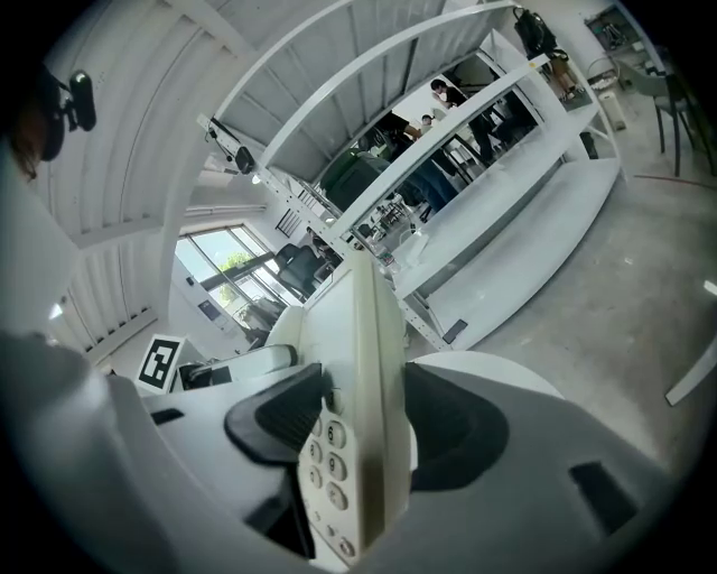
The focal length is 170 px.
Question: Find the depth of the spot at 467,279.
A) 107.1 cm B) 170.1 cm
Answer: A

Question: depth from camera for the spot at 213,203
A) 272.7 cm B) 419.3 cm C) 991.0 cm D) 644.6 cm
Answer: B

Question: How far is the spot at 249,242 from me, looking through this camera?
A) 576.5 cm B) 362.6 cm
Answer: A

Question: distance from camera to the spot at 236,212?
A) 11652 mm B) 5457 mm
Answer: B

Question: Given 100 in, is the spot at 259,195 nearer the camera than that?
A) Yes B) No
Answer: B

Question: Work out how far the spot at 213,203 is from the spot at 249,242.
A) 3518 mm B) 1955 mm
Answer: B

